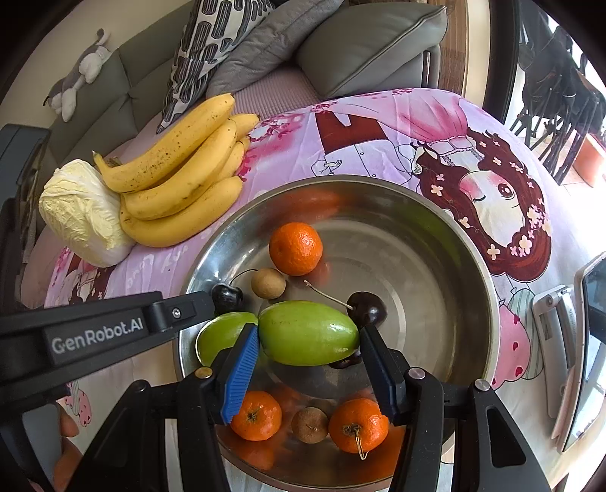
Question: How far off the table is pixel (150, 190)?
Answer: Its height is 65 mm.

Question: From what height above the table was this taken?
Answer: The camera is at 162 mm.

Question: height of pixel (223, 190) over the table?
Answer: Its height is 18 mm.

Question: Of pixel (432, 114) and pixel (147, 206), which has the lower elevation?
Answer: It's pixel (432, 114).

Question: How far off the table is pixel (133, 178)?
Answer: It's 91 mm up.

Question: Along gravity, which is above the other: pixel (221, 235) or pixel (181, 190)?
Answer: Pixel (181, 190) is higher.

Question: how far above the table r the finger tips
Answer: The drop is 35 mm.

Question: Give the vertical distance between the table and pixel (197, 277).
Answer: Its height is 27 mm.

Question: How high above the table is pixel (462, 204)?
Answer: Its height is 0 mm.

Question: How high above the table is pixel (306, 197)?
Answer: Its height is 22 mm.

